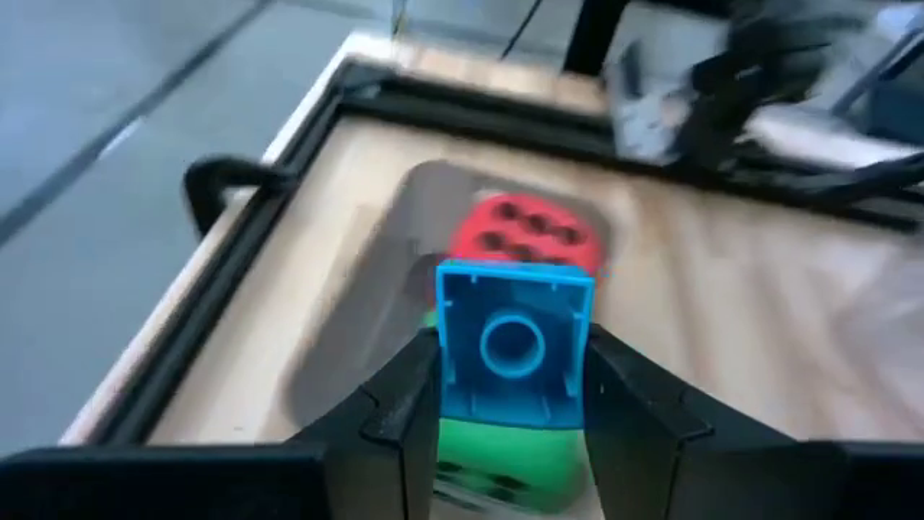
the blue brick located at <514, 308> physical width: 30 mm.
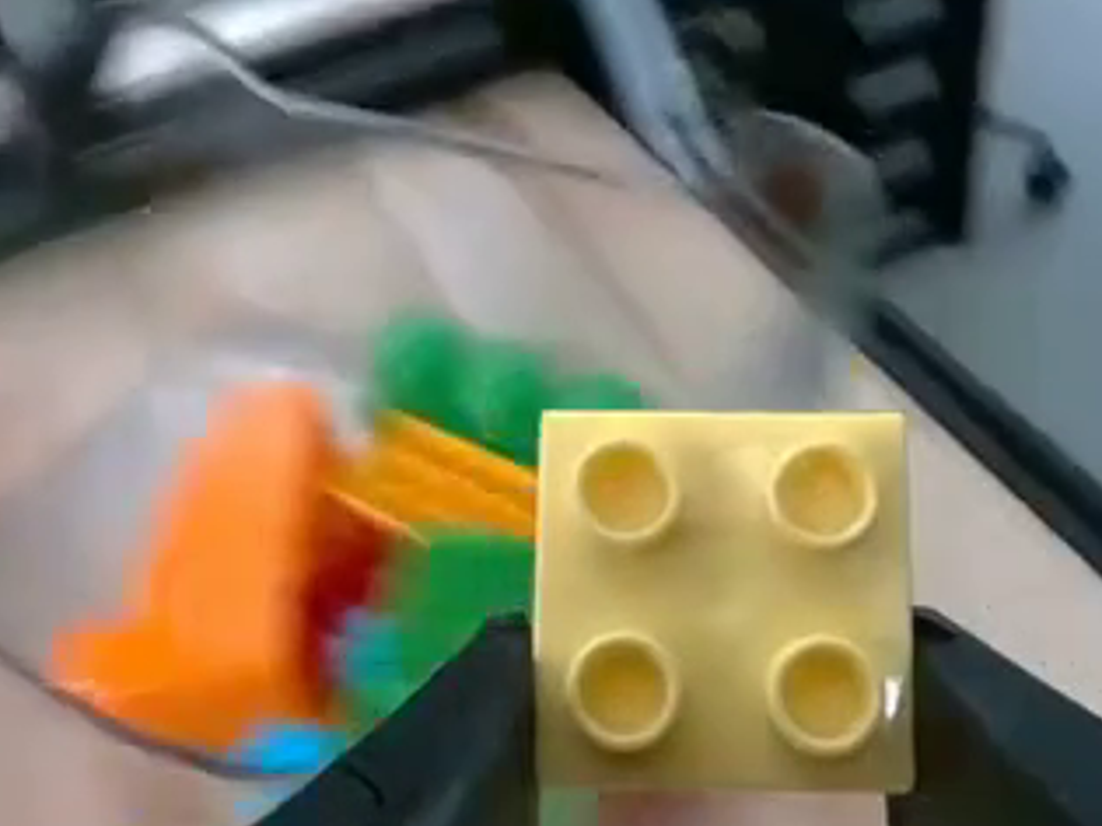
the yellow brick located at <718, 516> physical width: 30 mm.
